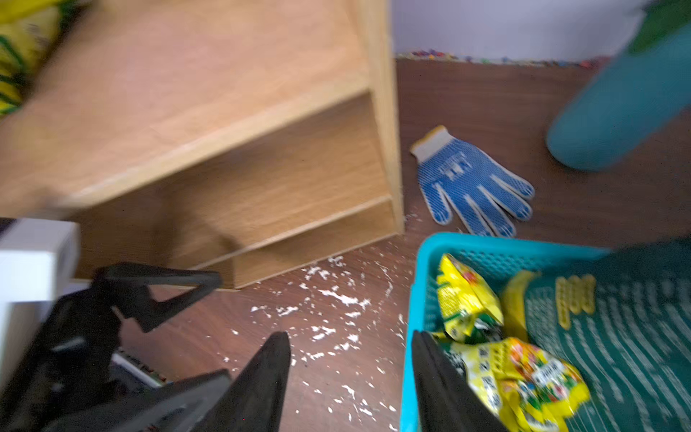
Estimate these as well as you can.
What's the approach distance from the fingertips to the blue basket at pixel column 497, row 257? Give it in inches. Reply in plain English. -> For the fingertips to be even with the blue basket, the arm must advance 6.9 in.
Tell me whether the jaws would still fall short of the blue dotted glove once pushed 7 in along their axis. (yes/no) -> Yes
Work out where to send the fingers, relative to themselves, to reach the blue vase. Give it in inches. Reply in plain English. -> The displacement from the fingertips to the blue vase in the end-effector frame is 13.0 in to the right, 1.3 in up and 10.1 in forward.
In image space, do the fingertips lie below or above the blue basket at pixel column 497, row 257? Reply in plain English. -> In the picture, the fingertips are below the blue basket at pixel column 497, row 257.
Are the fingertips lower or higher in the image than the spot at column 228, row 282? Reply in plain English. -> The fingertips are lower in the image.
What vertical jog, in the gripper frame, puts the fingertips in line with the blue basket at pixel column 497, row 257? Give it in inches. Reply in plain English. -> The up/down move of the end effector in its own frame that lines it up with the blue basket at pixel column 497, row 257 is 3.4 in down.
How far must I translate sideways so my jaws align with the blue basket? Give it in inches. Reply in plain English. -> The sideways correction needed to align the end effector with the blue basket is 7.1 in to the right.
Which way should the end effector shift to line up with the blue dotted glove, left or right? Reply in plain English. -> The blue dotted glove is positioned to the gripper's right.
